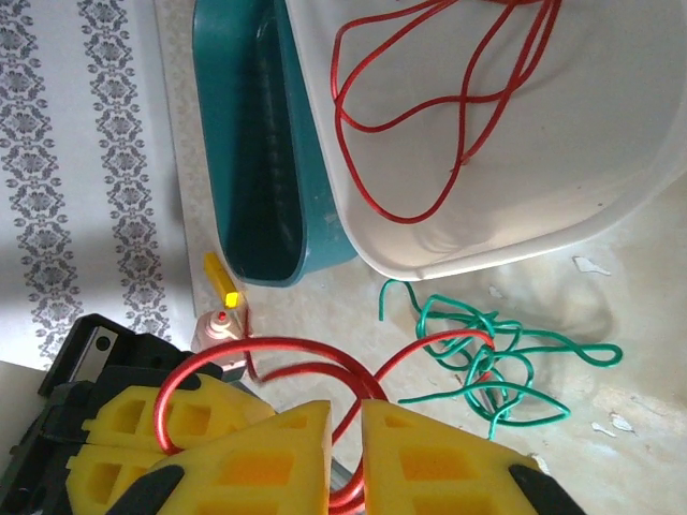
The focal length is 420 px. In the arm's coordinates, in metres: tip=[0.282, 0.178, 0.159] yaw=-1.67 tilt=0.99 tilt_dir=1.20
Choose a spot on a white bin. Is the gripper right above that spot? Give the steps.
White bin: pixel (601, 215)
Spot straight below the gripper: (637, 301)
Error right in the picture ≈ 0.010 m (measured in the arm's xy plane; from this camera angle, the point appears left of the landing spot)
Error up in the picture ≈ 0.041 m
Picture right, in the arm's axes = (cos(yaw), sin(yaw)) = (cos(-1.67), sin(-1.67)) = (-0.099, -0.995)
Picture up, in the arm's axes = (-sin(yaw), cos(yaw)) = (0.995, -0.099)
Move = error right × picture right + error up × picture up = 0.010 × (-0.099, -0.995) + 0.041 × (0.995, -0.099) = (0.040, -0.014) m
New position = tip + move = (0.282, 0.178) + (0.040, -0.014) = (0.322, 0.164) m
Distance to move = √(0.040² + (-0.014)²) = 0.042 m
Lined up (within 0.02 m)? 0.042 ≥ 0.02, so no
